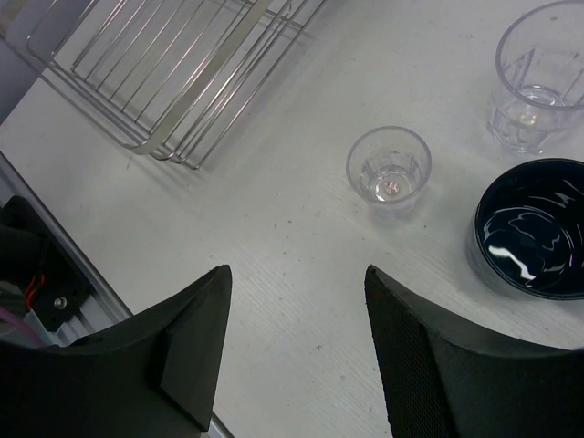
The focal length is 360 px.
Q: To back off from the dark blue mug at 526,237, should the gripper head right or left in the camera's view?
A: Left.
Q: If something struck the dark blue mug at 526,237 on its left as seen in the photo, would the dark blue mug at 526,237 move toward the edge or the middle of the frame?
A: The edge.
